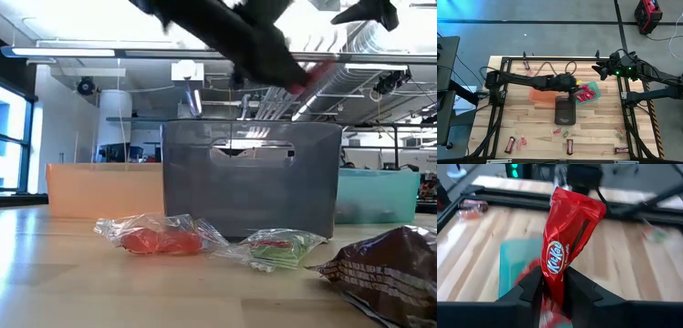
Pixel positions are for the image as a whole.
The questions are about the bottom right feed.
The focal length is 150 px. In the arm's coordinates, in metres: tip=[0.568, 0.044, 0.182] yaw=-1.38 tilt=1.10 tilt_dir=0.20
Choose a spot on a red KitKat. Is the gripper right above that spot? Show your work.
Red KitKat: at (569, 242)
Where the gripper would land: (554, 273)
Gap right in the image ≈ 0.006 m
Gap up in the image ≈ -0.001 m
Image right, in the arm's axes = (cos(yaw), sin(yaw)) = (cos(-1.38), sin(-1.38)) = (0.190, -0.982)
Image up, in the arm's axes = (-sin(yaw), cos(yaw)) = (0.982, 0.190)
Move = gap right × image right + gap up × image up = 0.006 × (0.190, -0.982) + (-0.001) × (0.982, 0.190) = (0.000, -0.006) m
Goal = tip + move = (0.568, 0.044) + (0.000, -0.006) = (0.568, 0.038) m
Length of the move = √(0.000² + (-0.006)²) = 0.006 m
Lined up (within 0.02 m)? 0.006 < 0.02, so yes
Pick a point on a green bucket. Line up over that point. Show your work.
Green bucket: at (518, 262)
Where the gripper would land: (554, 273)
Gap right in the image ≈ -0.065 m
Gap up in the image ≈ 0.145 m
Image right, in the arm's axes = (cos(yaw), sin(yaw)) = (cos(-1.38), sin(-1.38)) = (0.190, -0.982)
Image up, in the arm's axes = (-sin(yaw), cos(yaw)) = (0.982, 0.190)
Move = gap right × image right + gap up × image up = -0.065 × (0.190, -0.982) + 0.145 × (0.982, 0.190) = (0.130, 0.091) m
Goal = tip + move = (0.568, 0.044) + (0.130, 0.091) = (0.698, 0.135) m
Length of the move = √(0.130² + 0.091²) = 0.159 m
Already lined up (within 0.02 m)? 0.159 ≥ 0.02, so no
